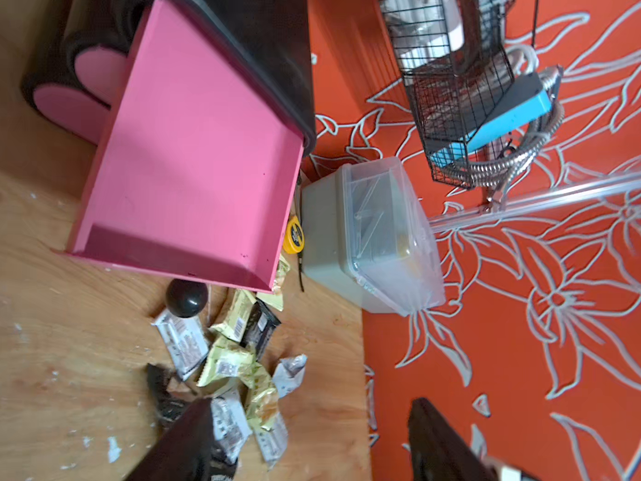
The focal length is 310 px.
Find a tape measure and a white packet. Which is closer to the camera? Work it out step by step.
Tape measure: pixel (294, 240), depth ≈ 56.1 cm
White packet: pixel (187, 344), depth ≈ 31.9 cm
Depths: 31.9 < 56.1
Closer to the camera: white packet
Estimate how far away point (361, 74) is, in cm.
51.2
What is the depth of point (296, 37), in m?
0.30
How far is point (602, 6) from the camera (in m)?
0.42
